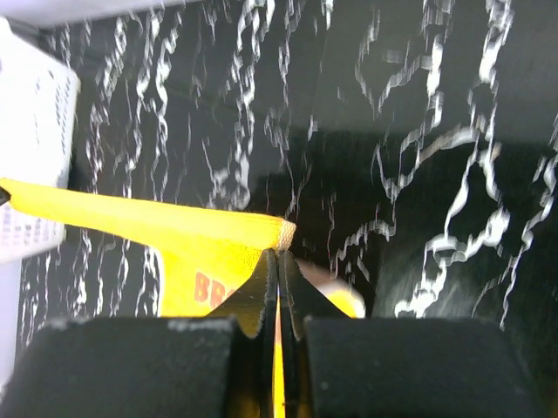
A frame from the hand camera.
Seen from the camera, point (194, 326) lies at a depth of 39 mm.
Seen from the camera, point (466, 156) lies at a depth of 231 mm.
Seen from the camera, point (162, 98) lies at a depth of 411 mm.
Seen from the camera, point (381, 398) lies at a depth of 30 mm.
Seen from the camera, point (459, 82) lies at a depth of 232 mm.
